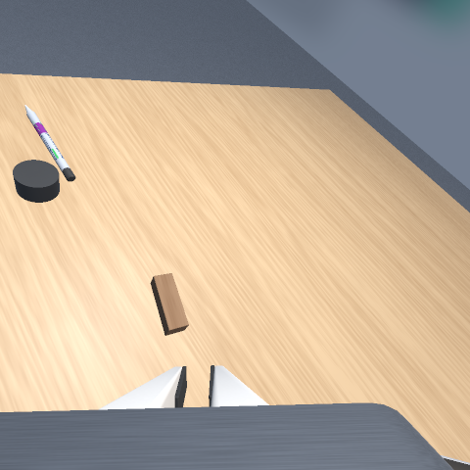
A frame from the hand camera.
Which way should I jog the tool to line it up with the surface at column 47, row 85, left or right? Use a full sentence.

With the gripper as reference, the surface at column 47, row 85 sits to the left.

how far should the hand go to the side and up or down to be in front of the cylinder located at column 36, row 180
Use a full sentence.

In its own frame, the gripper should go toward the cylinder located at column 36, row 180 by 15.8 cm to the left and 9.8 cm up.

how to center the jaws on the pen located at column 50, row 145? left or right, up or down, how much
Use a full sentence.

Pointing the fingers straight at the pen located at column 50, row 145 calls for a shift of 17.3 cm to the left and 14.2 cm up.

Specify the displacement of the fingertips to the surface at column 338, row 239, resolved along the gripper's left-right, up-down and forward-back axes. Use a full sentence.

Expressed in the hand's own frame, the displacement to the surface at column 338, row 239 is 18.3 cm to the right, 3.4 cm up and 31.1 cm forward.

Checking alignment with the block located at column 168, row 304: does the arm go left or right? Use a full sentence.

The block located at column 168, row 304 lies to the gripper's left.

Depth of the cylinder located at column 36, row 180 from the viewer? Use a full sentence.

The distance between the lens and the cylinder located at column 36, row 180 is 25.7 cm.

